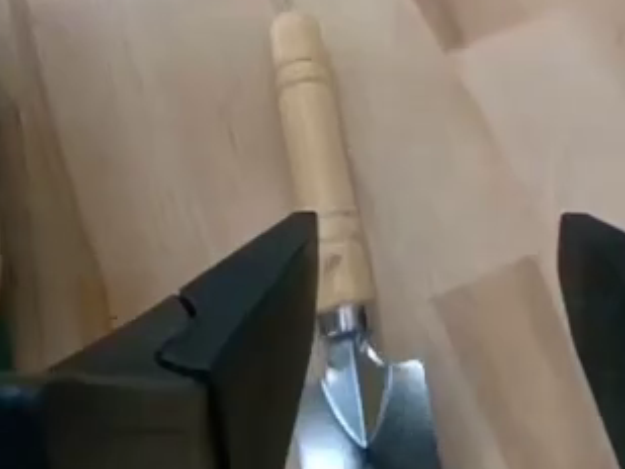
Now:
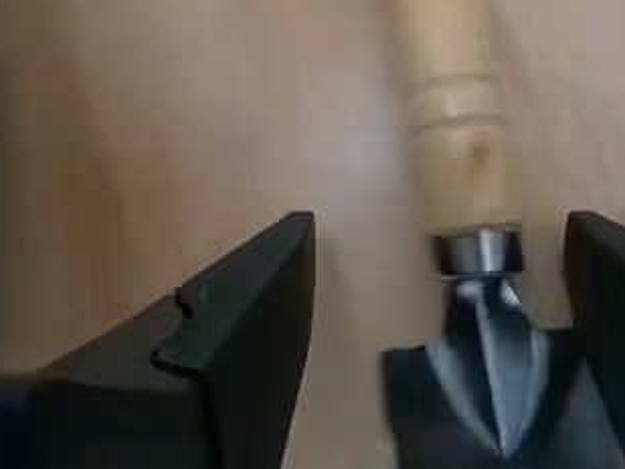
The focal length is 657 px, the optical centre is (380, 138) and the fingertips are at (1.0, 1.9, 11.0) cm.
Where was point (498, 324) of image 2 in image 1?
[361, 364]
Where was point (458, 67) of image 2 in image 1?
[326, 207]
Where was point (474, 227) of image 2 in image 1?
[335, 305]
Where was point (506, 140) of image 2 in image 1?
[359, 250]
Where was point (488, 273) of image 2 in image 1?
[349, 332]
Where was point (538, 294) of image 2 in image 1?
[387, 347]
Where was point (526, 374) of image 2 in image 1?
[380, 395]
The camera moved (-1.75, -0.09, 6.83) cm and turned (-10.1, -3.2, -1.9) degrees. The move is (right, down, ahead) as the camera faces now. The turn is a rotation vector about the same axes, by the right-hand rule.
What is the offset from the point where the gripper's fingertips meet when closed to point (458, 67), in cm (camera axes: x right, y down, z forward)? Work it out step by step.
Match in image 1: (326, 207)
Lens distortion: small
Without the rotation = (326, 207) rotated by (10.1, 3.2, 1.9) degrees = (363, 90)
Shift in x = 363 - 458 = -95 px
Pixels from centre = 363 - 380 = -17 px
Depth = (focal length * move right - pixels from centre * move ahead) / shift = (657 * (-1.75) - (-17) * 6.83) / (-95) = (-1149.75 - (-116.11)) / (-95) = -1033.64 / (-95) = 10.9 cm
Right of the camera = (x - centre x) * depth / focal length = (458 - 380) * 10.9 / 657 = 1.3 cm
Down from the camera = (y - centre y) * depth / focal length = (67 - 138) * 10.9 / 657 = -1.2 cm
From the fingertips = (right, down, depth) - fingertips = (1.3, -1.2, 10.9) - (1.0, 1.9, 11.0) = (0.3, -3.1, -0.1) cm
Is that point where the fingertips would close? no
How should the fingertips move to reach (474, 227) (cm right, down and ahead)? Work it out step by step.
Match in image 1: (335, 305)
Lens distortion: small
Without the rotation = (335, 305) rotated by (10.1, 3.2, 1.9) degrees = (369, 185)
Shift in x = 369 - 474 = -105 px
Pixels from centre = 369 - 380 = -11 px
Depth = (focal length * move right - pixels from centre * move ahead) / shift = (657 * (-1.75) - (-11) * 6.83) / (-105) = (-1149.75 - (-75.13)) / (-105) = -1074.62 / (-105) = 10.2 cm
Right of the camera = (x - centre x) * depth / focal length = (474 - 380) * 10.2 / 657 = 1.5 cm
Down from the camera = (y - centre y) * depth / focal length = (227 - 138) * 10.2 / 657 = 1.4 cm
From the fingertips = (right, down, depth) - fingertips = (1.5, 1.4, 10.2) - (1.0, 1.9, 11.0) = (0.5, -0.5, -0.8) cm
Is that point where the fingertips would close? yes
